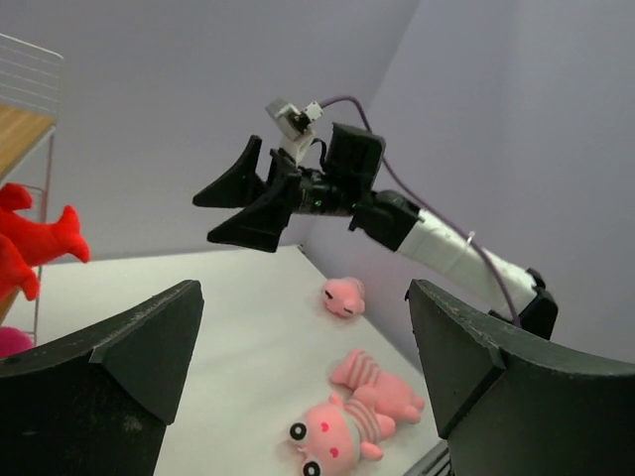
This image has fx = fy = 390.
Find the depth of point (443, 323). Use a full sentence.
Answer:
The camera is separated from point (443, 323) by 0.111 m.
Depth to point (456, 131), please. Use a full sentence.
Answer:
Point (456, 131) is at a depth of 0.941 m.
What depth would a depth sensor at the camera report for point (380, 310)? Use a full sentence.
Answer:
The estimated depth of point (380, 310) from the camera is 1.118 m.
Which object, point (5, 125) or point (568, 200), has more distance to the camera? Use a full sentence.
Answer:
Of the pair point (5, 125) and point (568, 200), the one farther out is point (568, 200).
Point (350, 373) is how far from the camera? Use a full sentence.
Answer:
From the viewpoint of this photo, point (350, 373) is 0.813 m away.
Taking 1 m as the threshold, is point (537, 163) beyond it from the camera? (yes/no)
Answer:
No
What is the direct line distance between point (537, 163) and point (443, 323)? Use a full sentence.
Answer:
Between point (537, 163) and point (443, 323), the distance is 0.852 m.
